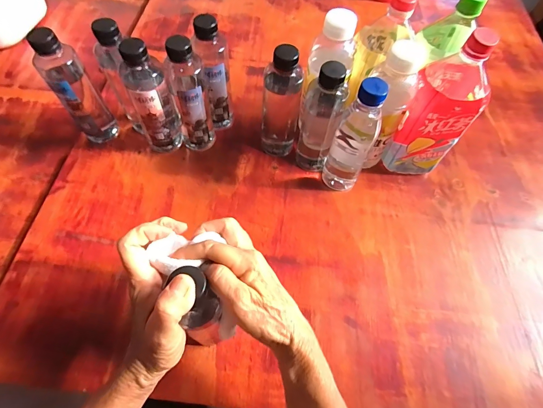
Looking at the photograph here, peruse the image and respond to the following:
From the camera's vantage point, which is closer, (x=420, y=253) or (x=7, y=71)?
(x=420, y=253)

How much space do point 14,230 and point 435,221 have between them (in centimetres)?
62.8

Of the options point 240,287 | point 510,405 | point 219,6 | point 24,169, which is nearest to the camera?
point 240,287

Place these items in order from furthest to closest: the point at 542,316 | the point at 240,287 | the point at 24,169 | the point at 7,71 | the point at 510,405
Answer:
the point at 7,71, the point at 24,169, the point at 542,316, the point at 510,405, the point at 240,287

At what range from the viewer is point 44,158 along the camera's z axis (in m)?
0.53

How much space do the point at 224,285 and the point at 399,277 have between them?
28.5cm

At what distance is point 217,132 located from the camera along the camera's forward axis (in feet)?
1.80

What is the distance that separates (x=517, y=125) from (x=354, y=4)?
44.8 cm

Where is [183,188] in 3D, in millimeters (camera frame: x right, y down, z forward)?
(-138, -24, 491)

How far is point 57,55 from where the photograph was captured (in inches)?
16.01

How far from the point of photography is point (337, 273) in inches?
17.06

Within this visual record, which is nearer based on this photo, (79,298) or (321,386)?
(321,386)

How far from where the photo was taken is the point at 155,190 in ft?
1.60

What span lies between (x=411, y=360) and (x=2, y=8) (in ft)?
3.04

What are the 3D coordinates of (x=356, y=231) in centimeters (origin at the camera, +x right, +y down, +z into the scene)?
(12.6, 4.0, 46.8)

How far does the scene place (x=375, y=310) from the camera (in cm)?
41.3

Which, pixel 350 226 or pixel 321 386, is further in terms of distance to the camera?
pixel 350 226

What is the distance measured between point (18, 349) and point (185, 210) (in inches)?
10.02

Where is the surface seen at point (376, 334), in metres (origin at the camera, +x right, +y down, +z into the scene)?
(0.133, 0.165, 0.396)

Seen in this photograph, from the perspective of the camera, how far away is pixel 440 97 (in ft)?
1.25

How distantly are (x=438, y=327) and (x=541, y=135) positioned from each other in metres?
0.42

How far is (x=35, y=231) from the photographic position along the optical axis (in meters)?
0.45

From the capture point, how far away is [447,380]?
0.38m
